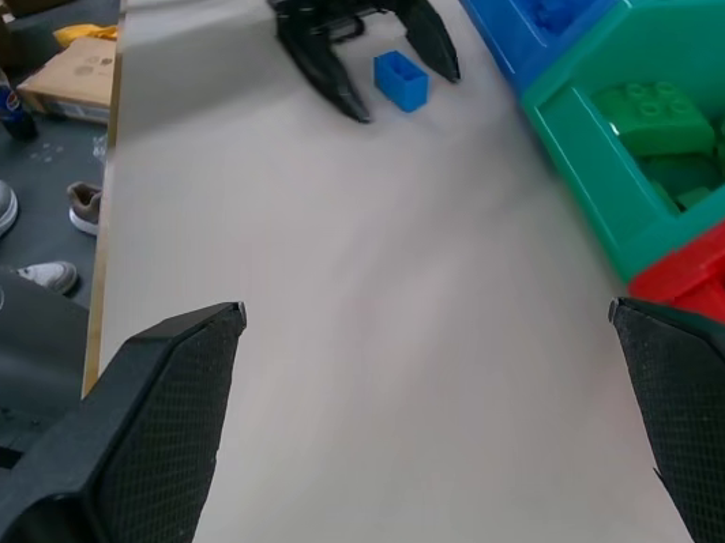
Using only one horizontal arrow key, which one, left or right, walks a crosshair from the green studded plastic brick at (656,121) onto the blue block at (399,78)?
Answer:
left
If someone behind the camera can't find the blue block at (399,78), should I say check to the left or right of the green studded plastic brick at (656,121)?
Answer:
left
